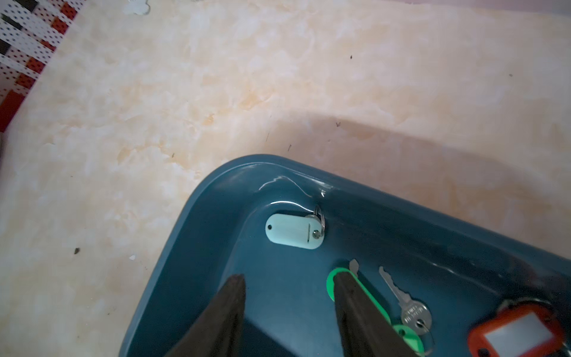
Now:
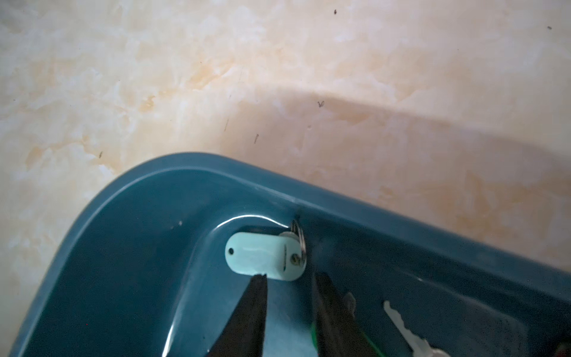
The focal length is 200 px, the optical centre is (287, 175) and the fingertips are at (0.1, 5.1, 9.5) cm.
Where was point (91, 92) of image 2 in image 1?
[166, 109]
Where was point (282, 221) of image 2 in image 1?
[307, 207]
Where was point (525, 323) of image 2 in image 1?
[479, 285]
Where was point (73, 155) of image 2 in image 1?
[152, 154]
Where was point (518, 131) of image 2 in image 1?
[484, 149]
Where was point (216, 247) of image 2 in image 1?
[258, 224]
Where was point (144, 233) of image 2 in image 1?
[222, 205]
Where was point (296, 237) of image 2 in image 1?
[318, 218]
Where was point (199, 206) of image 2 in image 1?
[254, 192]
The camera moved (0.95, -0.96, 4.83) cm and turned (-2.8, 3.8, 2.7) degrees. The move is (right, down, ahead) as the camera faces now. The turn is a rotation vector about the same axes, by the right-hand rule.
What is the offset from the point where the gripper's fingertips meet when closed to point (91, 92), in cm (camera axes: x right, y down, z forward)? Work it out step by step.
Match in image 1: (166, 109)
Lens distortion: small
With the camera's turn undone = (166, 109) rotated by (2.8, -3.8, -2.7) degrees = (141, 101)
Shift in x = 141 - 91 = 50 px
Pixels from centre = 141 - 287 = -146 px
Depth = (focal length × move right - pixels from centre × move ahead) / shift = (200 × 0.95 - (-146) × 4.83) / 50 = (190 - (-705.18)) / 50 = 895.18 / 50 = 17.9 cm
Right of the camera ≈ -17.6 cm
Down from the camera ≈ -7.0 cm
From the fingertips = (right, down, depth) - fingertips = (-17.6, -7.0, 17.9) - (0.1, 5.1, 9.5) = (-17.7, -12.1, 8.4) cm
Between the fingers? no
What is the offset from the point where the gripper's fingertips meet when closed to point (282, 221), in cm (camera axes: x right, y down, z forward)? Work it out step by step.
Match in image 1: (307, 207)
Lens distortion: small
With the camera's turn undone = (307, 207) rotated by (2.8, -3.8, -2.7) degrees = (295, 196)
Shift in y = 196 - 221 = -25 px
Pixels from centre = 196 - 175 = 21 px
Depth = (focal length × move down - pixels from centre × move ahead) / shift = (200 × (-0.96) - 21 × 4.83) / (-25) = (-192 - 101.43) / (-25) = -293.43 / (-25) = 11.7 cm
Right of the camera ≈ -0.3 cm
Down from the camera ≈ 2.5 cm
From the fingertips = (right, down, depth) - fingertips = (-0.3, 2.5, 11.7) - (0.1, 5.1, 9.5) = (-0.4, -2.6, 2.2) cm
Between the fingers? no
